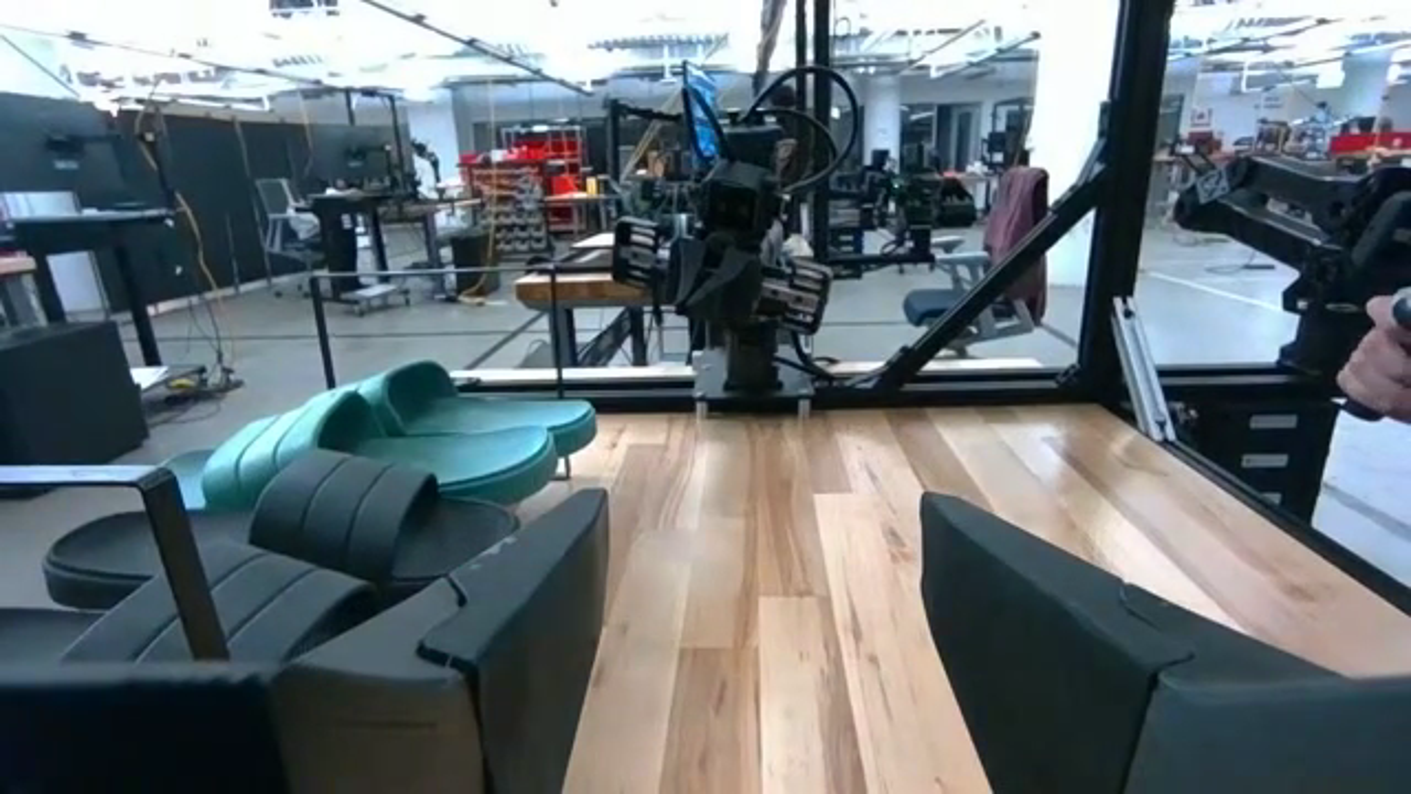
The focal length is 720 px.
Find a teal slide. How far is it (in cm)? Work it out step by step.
Position in the image: (419, 406)
Opposite edges: (359, 392), (594, 420)
Size in pixels = √((594 - 359)² + (420 - 392)²) = 237 px
True size ≈ 17.0 cm
Distance = focal length · true size / size in pixels = 720 · 17.0 / 237 = 51.6 cm
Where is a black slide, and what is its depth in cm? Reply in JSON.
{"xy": [356, 517], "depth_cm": 34.9}
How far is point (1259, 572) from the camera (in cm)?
43.9
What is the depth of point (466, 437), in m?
0.509
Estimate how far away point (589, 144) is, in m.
4.621
